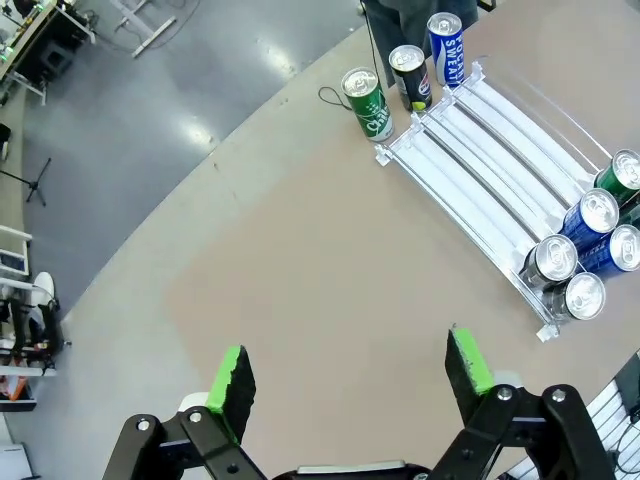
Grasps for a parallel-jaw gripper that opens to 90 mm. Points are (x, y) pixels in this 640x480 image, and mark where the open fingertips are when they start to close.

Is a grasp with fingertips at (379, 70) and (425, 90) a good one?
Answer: Yes

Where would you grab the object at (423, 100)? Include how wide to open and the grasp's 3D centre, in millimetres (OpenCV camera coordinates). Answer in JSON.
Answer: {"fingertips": [[392, 82], [429, 63]], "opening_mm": 66, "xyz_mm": [137, -256, 488]}

